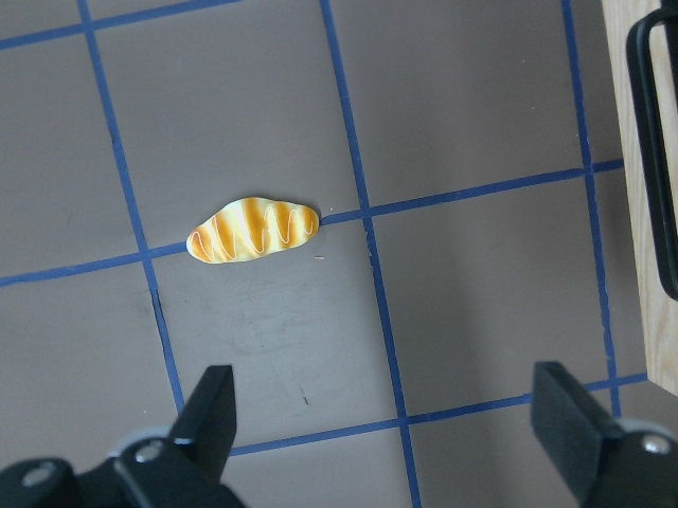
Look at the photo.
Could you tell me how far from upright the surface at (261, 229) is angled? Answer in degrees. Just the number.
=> 83
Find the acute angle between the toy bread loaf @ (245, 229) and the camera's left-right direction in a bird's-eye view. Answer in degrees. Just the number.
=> 16
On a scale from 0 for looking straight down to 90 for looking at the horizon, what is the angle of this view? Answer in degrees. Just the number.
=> 7
